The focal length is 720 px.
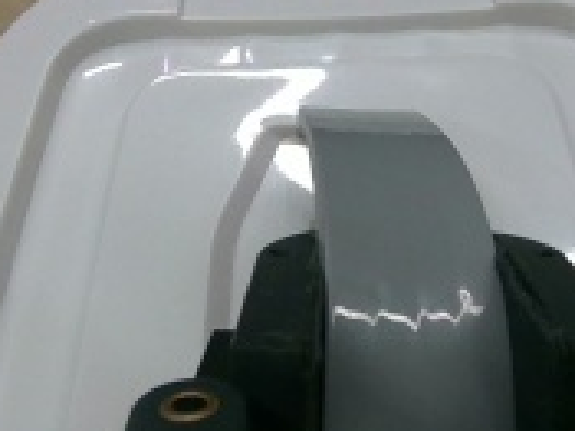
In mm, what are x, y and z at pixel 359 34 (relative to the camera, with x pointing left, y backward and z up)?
(-19, -181, 45)

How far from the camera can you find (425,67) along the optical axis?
174 millimetres

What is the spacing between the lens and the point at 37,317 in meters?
0.14

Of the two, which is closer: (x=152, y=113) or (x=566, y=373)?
(x=566, y=373)

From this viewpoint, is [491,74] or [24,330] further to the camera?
[491,74]

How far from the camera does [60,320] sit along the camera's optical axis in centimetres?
14.2

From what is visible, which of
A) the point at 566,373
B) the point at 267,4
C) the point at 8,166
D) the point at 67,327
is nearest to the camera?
the point at 566,373

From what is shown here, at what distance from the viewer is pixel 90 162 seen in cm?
17.0

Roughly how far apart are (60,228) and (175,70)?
4.9cm

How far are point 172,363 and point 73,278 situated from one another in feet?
0.10

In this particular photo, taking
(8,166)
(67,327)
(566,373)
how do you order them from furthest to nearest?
(8,166), (67,327), (566,373)

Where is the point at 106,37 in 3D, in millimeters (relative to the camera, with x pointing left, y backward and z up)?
(45, -186, 45)

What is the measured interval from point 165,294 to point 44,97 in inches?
2.48

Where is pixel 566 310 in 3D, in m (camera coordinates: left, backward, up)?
(-0.031, -0.076, -0.011)

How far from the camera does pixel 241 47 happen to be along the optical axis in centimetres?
18.2

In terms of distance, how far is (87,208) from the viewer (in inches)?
6.42

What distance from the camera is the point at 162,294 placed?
5.66 inches

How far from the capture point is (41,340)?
139 mm

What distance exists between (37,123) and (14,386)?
66 mm

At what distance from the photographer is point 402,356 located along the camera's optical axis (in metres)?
0.08

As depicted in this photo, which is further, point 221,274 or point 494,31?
point 494,31

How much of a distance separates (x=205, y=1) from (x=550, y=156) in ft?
0.31
